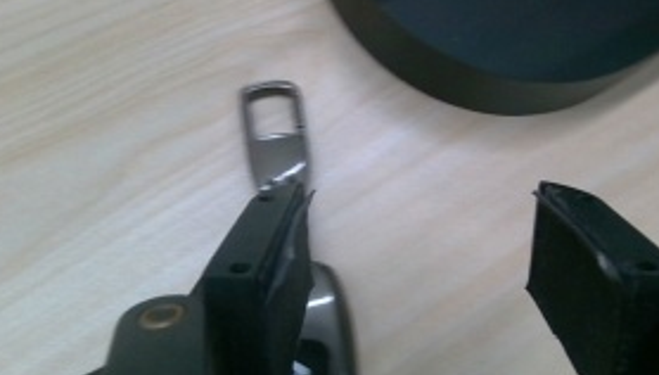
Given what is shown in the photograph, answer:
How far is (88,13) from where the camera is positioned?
0.627ft

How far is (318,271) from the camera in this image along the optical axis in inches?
6.13

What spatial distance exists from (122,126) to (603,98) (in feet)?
0.59

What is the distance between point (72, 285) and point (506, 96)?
155 millimetres

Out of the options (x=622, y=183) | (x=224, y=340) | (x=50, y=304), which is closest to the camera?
(x=224, y=340)

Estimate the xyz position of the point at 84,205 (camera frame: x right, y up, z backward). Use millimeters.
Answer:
(-79, -6, -174)

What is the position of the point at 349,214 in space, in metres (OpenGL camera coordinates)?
(0.007, -0.009, -0.178)

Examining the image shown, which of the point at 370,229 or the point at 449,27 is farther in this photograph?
the point at 449,27

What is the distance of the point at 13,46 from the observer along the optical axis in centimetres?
18.7

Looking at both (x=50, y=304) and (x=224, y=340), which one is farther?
(x=50, y=304)

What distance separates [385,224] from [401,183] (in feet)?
0.05

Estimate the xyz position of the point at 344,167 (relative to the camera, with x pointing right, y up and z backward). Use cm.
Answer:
(0.6, 0.7, -18.2)

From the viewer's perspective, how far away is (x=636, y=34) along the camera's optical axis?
0.20m

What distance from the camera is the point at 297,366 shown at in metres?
0.15

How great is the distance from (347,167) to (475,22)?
80mm

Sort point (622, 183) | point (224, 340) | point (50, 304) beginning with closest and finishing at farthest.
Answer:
point (224, 340) < point (50, 304) < point (622, 183)

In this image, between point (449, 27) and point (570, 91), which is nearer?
point (570, 91)

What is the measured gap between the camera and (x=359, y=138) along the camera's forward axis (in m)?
0.18

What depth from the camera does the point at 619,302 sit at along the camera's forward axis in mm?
68

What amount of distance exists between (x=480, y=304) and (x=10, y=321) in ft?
0.49

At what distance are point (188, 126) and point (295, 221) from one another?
4.03 inches

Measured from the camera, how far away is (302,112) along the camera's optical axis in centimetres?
18.5

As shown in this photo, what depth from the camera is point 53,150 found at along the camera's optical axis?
0.18m
